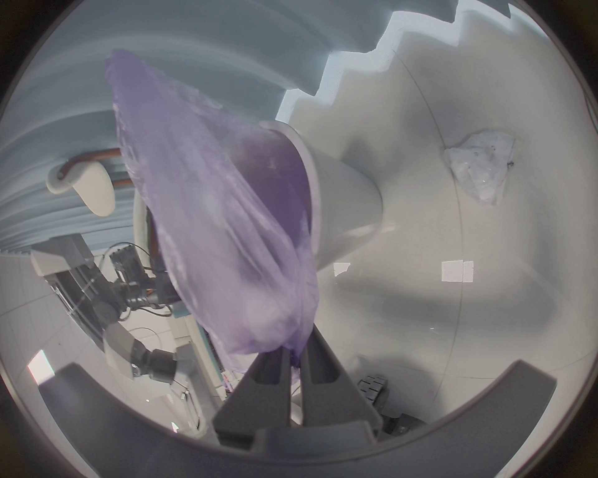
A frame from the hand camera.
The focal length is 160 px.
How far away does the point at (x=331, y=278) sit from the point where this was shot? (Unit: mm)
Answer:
427 mm
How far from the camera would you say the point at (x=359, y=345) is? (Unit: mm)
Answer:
381 mm
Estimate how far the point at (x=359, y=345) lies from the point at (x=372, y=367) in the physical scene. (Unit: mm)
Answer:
82 mm
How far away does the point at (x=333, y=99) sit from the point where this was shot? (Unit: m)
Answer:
0.324 m
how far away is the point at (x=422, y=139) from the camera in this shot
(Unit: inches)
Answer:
8.6 in
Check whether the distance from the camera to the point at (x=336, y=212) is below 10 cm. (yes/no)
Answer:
No
